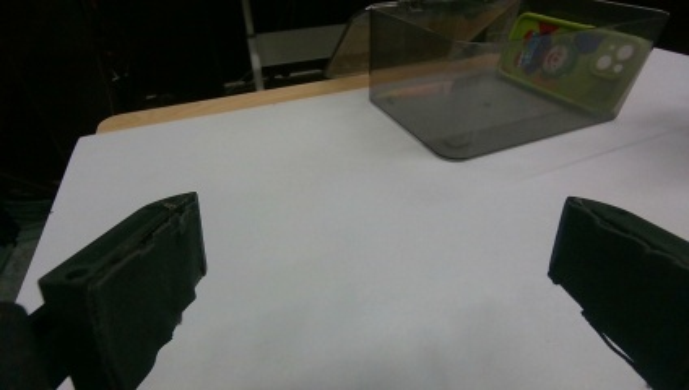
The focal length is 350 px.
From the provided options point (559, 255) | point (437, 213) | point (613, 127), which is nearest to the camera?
point (559, 255)

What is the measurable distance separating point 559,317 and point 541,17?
373 millimetres

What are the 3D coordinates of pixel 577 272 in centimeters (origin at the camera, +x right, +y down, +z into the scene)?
(5.4, 1.8, 8.2)

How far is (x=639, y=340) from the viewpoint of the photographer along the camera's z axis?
6.7 centimetres

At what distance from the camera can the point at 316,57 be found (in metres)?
1.748

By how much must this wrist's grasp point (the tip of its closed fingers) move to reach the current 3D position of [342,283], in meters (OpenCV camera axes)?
(-0.011, 0.044, 0.094)

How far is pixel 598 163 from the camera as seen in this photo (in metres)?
0.303

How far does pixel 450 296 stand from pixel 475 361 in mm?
38

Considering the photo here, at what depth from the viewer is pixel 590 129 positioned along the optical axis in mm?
352

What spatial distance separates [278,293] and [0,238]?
54.11 inches

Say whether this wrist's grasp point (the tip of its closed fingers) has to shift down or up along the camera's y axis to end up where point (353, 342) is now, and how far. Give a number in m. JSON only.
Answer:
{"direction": "down", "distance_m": 0.067}

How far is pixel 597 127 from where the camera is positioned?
1.160 ft

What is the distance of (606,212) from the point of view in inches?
2.98

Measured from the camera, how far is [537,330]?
0.181 metres

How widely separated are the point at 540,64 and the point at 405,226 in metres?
0.172

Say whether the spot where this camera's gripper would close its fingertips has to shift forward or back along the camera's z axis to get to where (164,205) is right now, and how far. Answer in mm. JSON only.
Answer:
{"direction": "back", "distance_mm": 36}

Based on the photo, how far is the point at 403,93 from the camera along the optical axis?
340 millimetres

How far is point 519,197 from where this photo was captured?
26.8 centimetres

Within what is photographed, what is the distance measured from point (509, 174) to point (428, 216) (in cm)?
9.2

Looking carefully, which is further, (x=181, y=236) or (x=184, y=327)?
(x=184, y=327)

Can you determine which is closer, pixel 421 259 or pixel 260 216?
pixel 421 259

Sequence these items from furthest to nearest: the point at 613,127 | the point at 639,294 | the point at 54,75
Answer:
the point at 54,75, the point at 613,127, the point at 639,294

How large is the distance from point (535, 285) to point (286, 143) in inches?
9.28

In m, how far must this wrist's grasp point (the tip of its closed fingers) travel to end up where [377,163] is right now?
0.198

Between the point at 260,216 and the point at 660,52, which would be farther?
the point at 660,52

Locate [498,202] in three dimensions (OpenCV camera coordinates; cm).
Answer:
(11.5, 0.5, 26.4)

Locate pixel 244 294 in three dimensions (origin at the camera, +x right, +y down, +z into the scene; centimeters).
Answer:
(-5.8, 5.7, 20.2)
